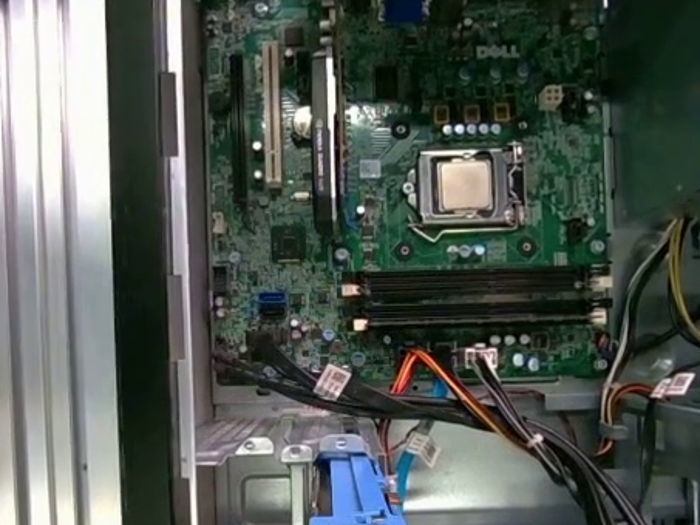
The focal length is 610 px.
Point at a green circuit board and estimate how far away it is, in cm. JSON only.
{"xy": [461, 76], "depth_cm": 36.9}
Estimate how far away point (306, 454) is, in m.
0.237
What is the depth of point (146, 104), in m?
0.221
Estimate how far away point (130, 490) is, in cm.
22.2
